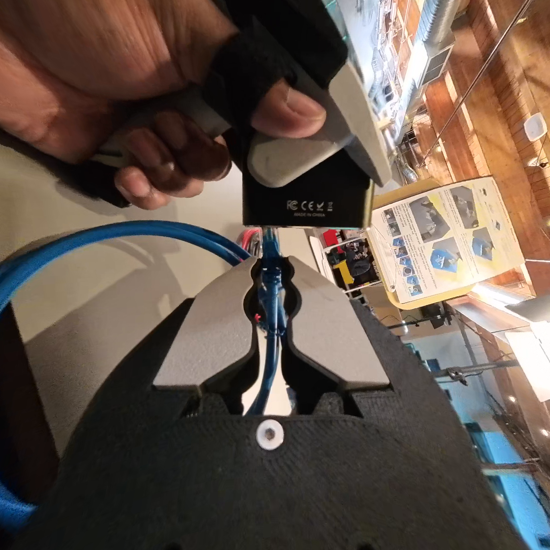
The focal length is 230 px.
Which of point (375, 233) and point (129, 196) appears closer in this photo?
point (129, 196)

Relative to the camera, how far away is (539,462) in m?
4.856

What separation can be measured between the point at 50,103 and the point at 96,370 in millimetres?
117

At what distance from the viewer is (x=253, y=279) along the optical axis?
0.112m

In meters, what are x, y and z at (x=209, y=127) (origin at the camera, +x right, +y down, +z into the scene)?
(-0.034, -0.076, 0.119)

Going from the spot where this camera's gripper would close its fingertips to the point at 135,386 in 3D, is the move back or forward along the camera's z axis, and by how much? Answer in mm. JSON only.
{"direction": "back", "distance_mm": 81}

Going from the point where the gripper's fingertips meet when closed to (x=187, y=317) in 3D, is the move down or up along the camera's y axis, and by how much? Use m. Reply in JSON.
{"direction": "down", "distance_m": 0.024}

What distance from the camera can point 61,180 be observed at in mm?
120

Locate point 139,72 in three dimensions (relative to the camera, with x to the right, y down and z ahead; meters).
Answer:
(-0.052, -0.078, 0.089)

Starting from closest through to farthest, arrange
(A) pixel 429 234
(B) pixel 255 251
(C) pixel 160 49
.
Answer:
(C) pixel 160 49, (B) pixel 255 251, (A) pixel 429 234

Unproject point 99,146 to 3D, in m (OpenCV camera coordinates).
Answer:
(-0.088, -0.065, 0.116)

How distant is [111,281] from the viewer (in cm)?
12.7

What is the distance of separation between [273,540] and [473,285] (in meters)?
0.806

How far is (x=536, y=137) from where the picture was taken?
2546 millimetres

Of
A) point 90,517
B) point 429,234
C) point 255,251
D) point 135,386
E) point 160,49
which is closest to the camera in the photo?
point 90,517

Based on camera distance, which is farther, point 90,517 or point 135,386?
point 135,386

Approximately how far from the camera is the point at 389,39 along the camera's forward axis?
471.7cm

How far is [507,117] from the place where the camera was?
3420mm

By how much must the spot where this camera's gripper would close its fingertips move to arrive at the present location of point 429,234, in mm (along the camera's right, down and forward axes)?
(434, -105, 504)

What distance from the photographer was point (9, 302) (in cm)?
9.0

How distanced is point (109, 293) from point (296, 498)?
128 mm

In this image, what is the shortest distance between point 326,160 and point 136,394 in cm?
12.5

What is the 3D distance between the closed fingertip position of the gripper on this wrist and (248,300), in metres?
0.052

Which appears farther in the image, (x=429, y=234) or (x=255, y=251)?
(x=429, y=234)

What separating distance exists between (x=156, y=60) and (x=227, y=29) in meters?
0.029

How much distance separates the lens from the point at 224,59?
0.082m

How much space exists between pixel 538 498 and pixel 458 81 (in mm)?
7977
